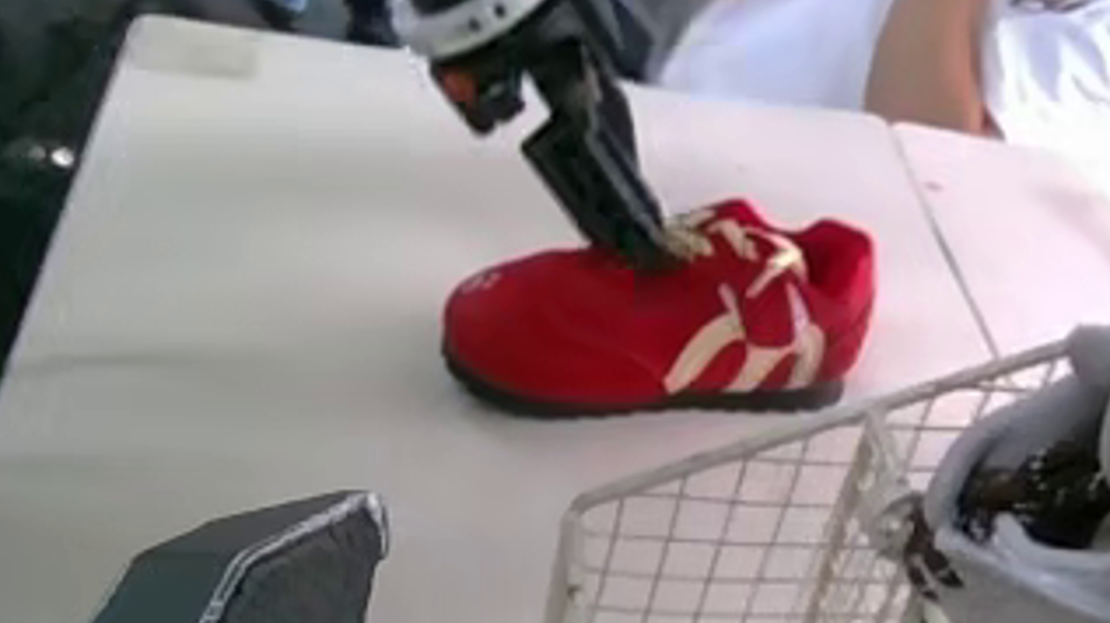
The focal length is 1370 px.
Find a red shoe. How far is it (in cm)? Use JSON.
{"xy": [751, 327], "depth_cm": 49.2}
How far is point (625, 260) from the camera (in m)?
0.480
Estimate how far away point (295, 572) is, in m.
0.084
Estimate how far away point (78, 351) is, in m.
0.482
